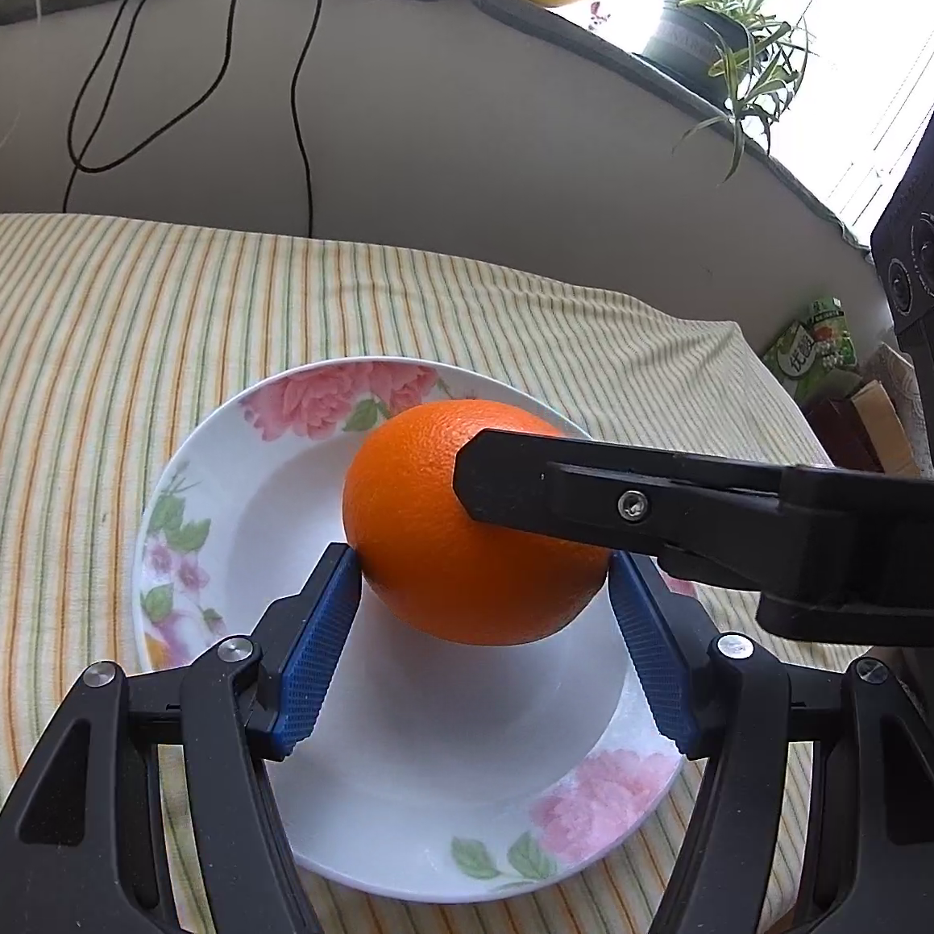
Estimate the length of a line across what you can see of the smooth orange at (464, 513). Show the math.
True span ≈ 6.4 cm
Opposite edges: (419, 405), (518, 643)
Apparent span = √((518 - 419)² + (643 - 405)²) = 258 px
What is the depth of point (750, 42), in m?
0.301
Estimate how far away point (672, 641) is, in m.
0.076
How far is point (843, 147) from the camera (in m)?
1.297
